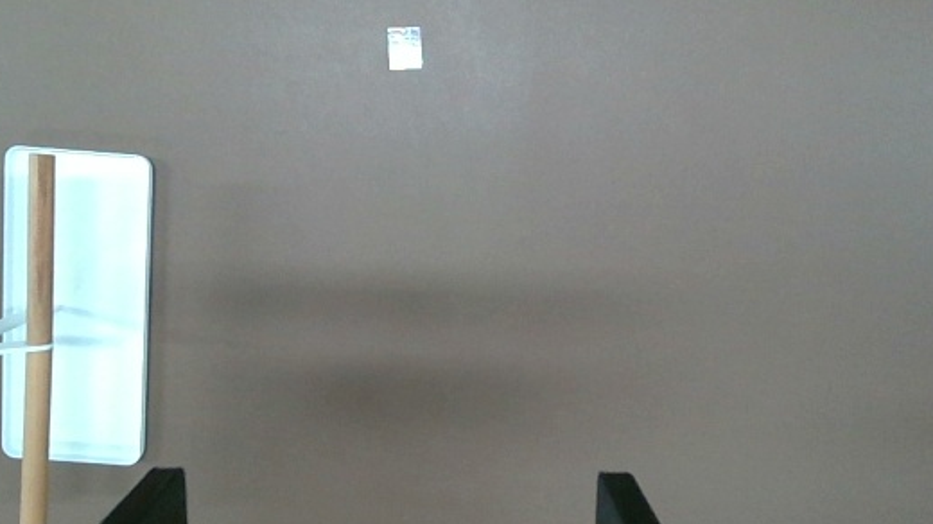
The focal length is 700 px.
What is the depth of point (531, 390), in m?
0.548
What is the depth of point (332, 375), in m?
0.543
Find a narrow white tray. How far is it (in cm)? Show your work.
Location: (103, 210)
Endpoints: (71, 459), (79, 150)
Apparent size = √((79 - 71)² + (459 - 150)²) = 309 px
Real size ≈ 23.9 cm
Depth = focal length × real size / apparent size = 700 × 23.9 / 309 = 54.1 cm
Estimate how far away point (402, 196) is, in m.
0.530
